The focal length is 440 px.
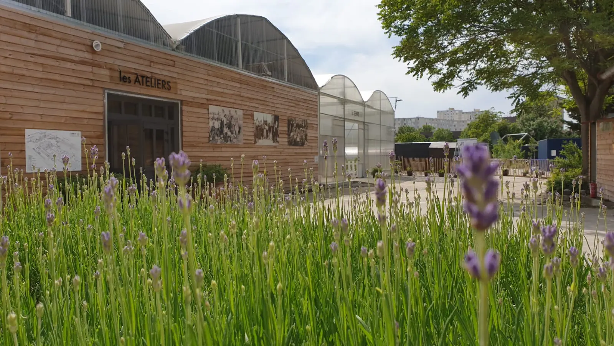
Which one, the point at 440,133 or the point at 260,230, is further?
the point at 440,133

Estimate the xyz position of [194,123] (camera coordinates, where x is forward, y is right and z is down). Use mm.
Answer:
(10820, -2780, -1217)

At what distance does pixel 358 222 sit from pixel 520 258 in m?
1.02

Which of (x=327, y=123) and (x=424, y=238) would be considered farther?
(x=327, y=123)

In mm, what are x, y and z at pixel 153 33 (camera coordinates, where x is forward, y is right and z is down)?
(9711, -3396, -3090)

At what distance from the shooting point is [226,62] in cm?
1204

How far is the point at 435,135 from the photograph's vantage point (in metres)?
61.2

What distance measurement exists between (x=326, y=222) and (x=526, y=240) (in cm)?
119

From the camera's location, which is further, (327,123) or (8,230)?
(327,123)

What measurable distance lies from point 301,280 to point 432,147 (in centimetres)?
3647

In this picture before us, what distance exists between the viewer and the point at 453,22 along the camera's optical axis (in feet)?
34.7

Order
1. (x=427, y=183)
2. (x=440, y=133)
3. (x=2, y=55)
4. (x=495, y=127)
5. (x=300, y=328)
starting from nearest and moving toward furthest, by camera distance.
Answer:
(x=300, y=328)
(x=427, y=183)
(x=2, y=55)
(x=495, y=127)
(x=440, y=133)

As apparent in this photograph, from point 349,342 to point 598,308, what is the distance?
0.80 metres

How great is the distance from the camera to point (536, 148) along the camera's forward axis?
1631 inches

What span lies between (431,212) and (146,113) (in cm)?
835

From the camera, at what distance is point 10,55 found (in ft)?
23.2

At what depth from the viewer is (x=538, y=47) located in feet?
31.2

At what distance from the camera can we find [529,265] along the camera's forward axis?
7.30 ft

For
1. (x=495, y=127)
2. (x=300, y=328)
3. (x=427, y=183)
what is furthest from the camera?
(x=495, y=127)

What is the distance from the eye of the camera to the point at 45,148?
24.6ft

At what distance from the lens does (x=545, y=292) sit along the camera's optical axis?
167 cm

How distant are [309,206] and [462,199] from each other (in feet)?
3.34

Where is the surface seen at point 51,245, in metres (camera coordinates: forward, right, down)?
(1.38, -0.80, 0.23)
